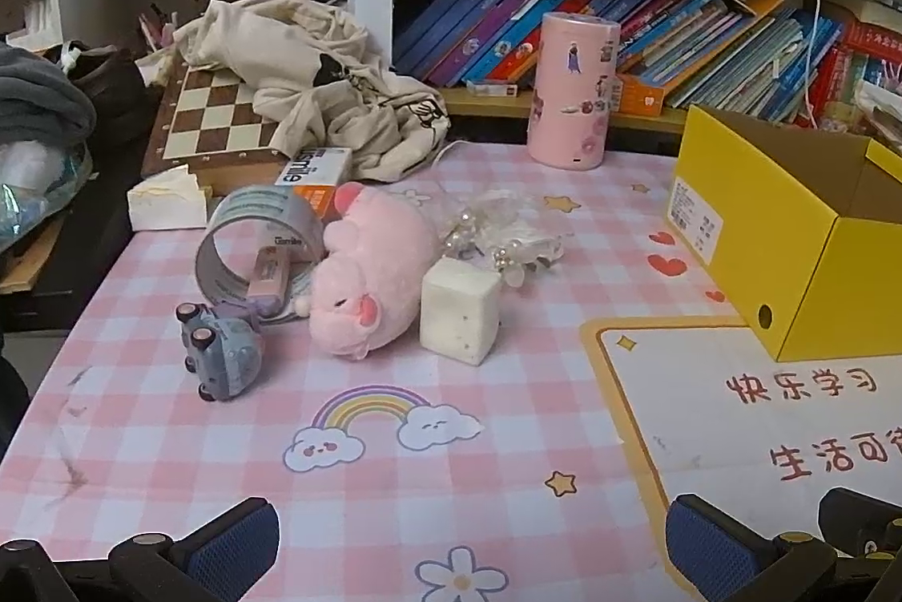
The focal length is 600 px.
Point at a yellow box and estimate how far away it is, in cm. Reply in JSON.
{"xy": [839, 250], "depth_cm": 32.9}
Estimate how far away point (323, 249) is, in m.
0.365
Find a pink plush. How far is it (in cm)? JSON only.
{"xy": [363, 301], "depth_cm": 32.9}
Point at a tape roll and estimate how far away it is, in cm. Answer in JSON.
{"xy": [287, 217], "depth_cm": 34.3}
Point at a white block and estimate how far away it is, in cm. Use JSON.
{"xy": [461, 293], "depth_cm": 33.9}
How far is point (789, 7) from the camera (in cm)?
65.7
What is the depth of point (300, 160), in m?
0.500
